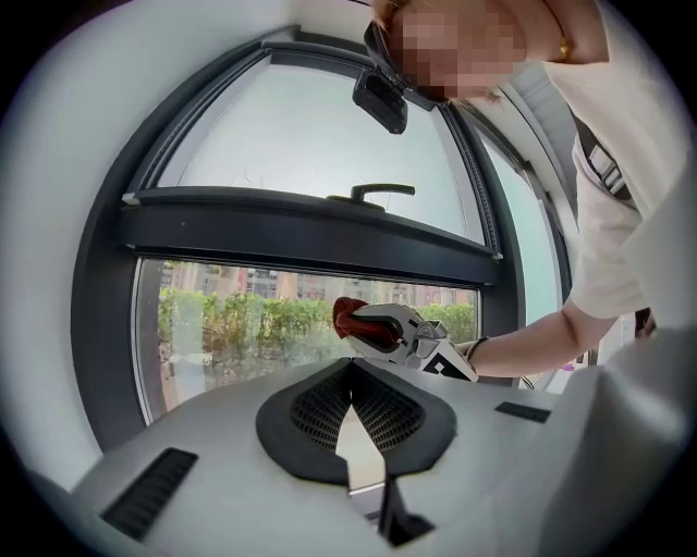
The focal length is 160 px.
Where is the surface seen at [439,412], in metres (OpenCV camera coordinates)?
(0.034, 0.052, 0.047)

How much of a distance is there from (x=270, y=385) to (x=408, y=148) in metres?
0.586

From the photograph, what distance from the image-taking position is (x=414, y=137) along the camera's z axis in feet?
1.362

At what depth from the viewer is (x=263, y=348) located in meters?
0.285

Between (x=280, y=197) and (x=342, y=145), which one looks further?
(x=342, y=145)

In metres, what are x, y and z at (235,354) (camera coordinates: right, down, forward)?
(-0.222, 0.152, 0.268)

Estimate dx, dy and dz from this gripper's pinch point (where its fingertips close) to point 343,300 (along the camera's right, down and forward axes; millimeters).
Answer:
(-17, -14, 157)

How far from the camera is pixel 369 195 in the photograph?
1.093 ft

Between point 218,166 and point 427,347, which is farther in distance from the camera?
point 218,166

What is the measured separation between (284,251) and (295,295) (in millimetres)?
119

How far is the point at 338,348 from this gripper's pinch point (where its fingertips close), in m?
0.239

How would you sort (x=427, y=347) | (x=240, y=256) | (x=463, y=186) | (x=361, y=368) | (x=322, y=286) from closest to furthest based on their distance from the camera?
(x=361, y=368) → (x=427, y=347) → (x=240, y=256) → (x=322, y=286) → (x=463, y=186)

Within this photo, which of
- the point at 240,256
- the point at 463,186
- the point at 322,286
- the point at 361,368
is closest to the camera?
the point at 361,368

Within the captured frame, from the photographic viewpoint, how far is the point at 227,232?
7.42 inches

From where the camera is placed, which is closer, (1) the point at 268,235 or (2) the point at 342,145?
(1) the point at 268,235

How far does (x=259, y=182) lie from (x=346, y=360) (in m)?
0.337

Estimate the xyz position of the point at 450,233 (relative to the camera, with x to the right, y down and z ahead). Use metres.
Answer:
(0.204, -0.088, 0.297)

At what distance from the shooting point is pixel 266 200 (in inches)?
7.82

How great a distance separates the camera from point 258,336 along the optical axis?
0.284 m

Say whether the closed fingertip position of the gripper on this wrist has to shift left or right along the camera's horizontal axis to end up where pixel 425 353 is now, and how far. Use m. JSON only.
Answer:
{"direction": "right", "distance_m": 0.087}

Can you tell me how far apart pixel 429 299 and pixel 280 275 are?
0.353 meters

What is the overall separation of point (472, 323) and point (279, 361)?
540mm

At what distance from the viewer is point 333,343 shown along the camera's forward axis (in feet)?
1.061

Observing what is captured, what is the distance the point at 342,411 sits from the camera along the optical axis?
0.092 meters

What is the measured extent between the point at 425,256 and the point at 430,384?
257 millimetres

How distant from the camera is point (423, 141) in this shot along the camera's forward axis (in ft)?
1.397

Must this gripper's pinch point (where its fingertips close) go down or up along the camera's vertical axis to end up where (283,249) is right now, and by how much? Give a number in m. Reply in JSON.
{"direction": "up", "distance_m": 0.090}
